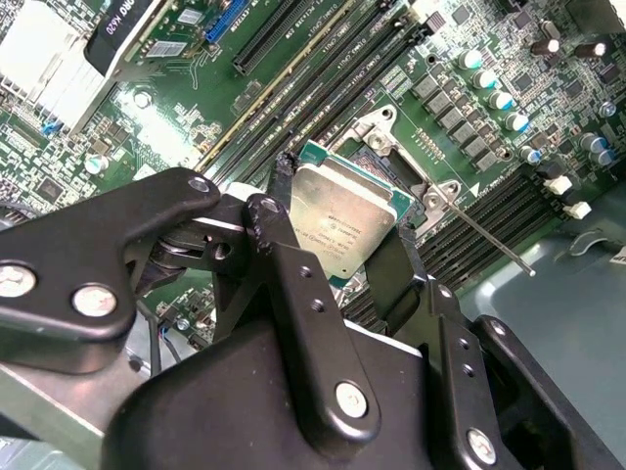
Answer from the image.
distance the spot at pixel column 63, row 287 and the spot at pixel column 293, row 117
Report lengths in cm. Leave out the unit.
15.5
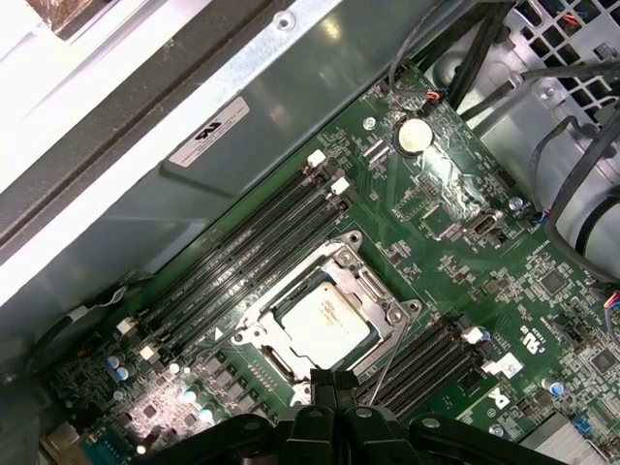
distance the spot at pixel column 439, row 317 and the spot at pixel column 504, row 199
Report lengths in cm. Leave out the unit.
8.2
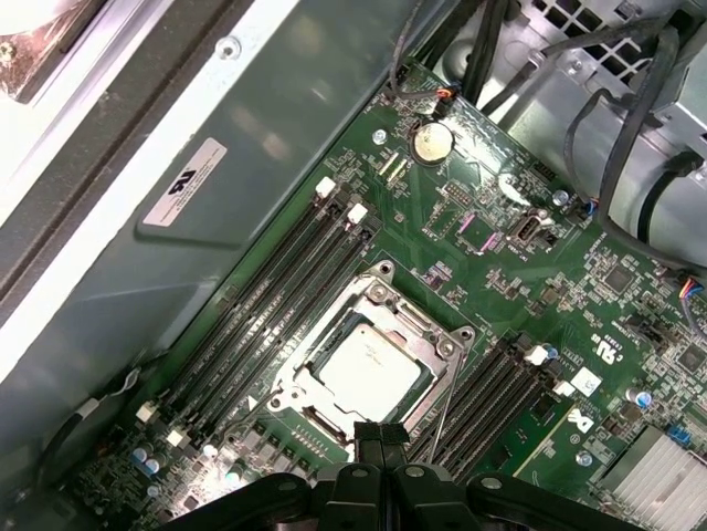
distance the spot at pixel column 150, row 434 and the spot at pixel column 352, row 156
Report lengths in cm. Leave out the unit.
18.8
